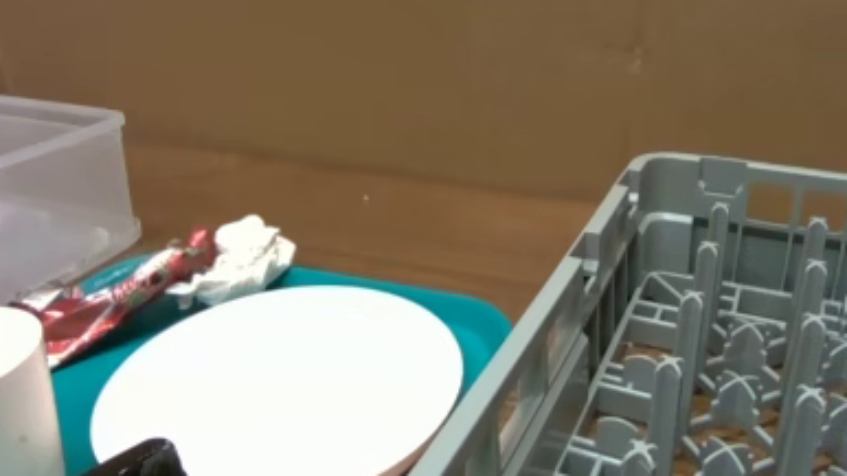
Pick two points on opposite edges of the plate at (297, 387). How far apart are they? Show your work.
Physical size ≈ 18.2 cm
Opposite edges: (97, 457), (459, 358)
Apparent size = √((459 − 97)² + (457 − 358)²) = 375 px
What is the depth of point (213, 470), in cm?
34.5
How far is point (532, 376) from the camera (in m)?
0.298
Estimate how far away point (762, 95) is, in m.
0.574
